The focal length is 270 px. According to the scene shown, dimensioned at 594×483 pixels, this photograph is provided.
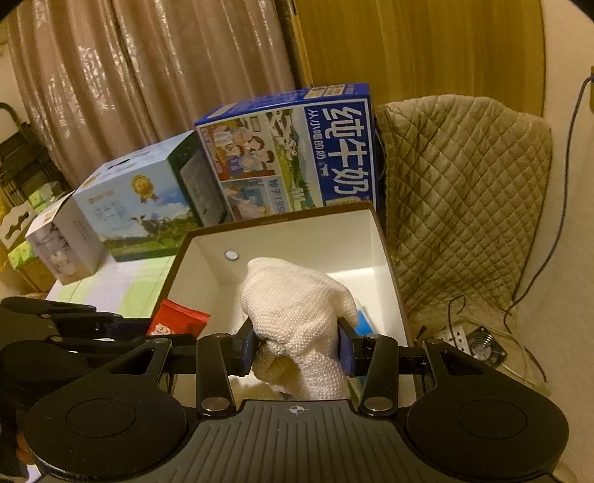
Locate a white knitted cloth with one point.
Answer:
[297, 308]

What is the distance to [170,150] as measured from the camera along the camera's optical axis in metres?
0.401

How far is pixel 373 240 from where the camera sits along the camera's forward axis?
1.136 feet

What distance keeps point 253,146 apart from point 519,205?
54.4 centimetres

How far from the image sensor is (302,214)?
338mm

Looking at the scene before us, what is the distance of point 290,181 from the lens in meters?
0.442

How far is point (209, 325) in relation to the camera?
382 mm

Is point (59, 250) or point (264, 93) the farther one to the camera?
point (264, 93)

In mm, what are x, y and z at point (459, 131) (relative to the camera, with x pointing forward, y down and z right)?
(388, -219, 284)

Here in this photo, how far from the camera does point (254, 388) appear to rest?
0.890ft

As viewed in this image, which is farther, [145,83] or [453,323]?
[145,83]

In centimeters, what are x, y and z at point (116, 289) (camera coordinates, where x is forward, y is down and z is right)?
(49.4, 6.5, -37.6)

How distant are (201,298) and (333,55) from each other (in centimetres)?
43.3

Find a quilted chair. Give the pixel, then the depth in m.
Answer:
[464, 201], 0.469 m

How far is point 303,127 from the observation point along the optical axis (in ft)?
1.209

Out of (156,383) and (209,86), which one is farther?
(209,86)

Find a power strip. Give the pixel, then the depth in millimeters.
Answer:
[457,334], 542 millimeters

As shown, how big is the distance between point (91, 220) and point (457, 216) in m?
0.761

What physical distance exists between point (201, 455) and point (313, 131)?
398 millimetres

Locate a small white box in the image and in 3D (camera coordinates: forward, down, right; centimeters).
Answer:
(63,245), at (47.7, -2.8, -53.7)

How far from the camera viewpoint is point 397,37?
1.082 feet
